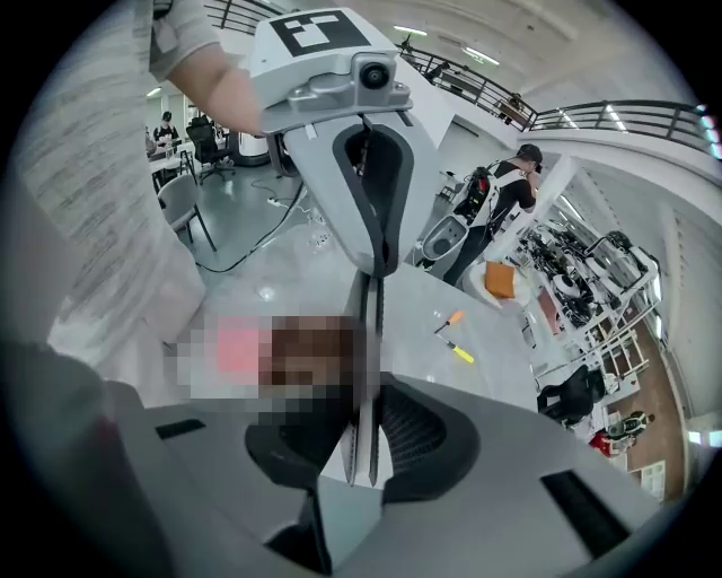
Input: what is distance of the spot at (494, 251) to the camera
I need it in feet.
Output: 9 feet.
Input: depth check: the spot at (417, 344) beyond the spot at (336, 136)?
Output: Yes.
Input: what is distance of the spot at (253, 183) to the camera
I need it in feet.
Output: 7 feet.
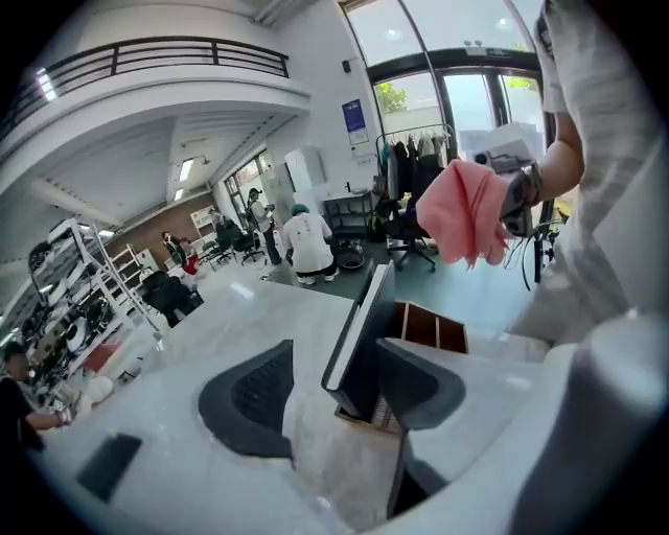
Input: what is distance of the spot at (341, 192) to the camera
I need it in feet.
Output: 9 feet.
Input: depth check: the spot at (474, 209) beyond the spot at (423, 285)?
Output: No.
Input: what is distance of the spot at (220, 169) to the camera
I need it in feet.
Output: 14 feet.
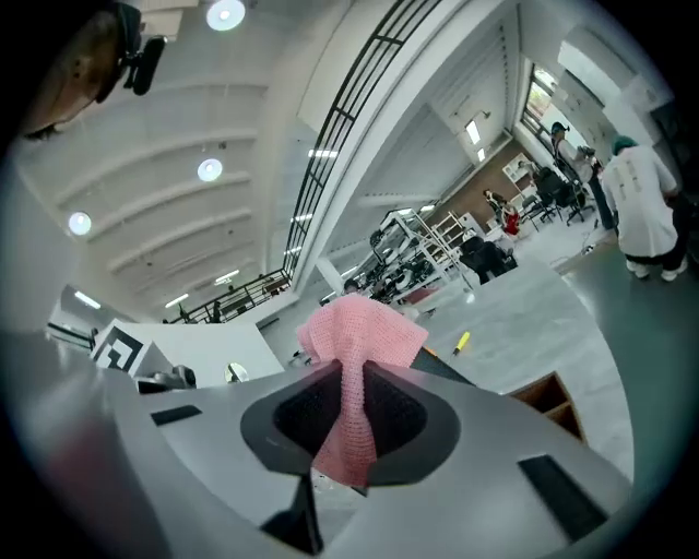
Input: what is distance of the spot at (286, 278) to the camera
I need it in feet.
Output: 19 feet.
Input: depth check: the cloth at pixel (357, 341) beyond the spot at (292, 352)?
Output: No.
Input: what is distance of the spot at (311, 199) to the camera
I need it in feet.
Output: 11 feet.
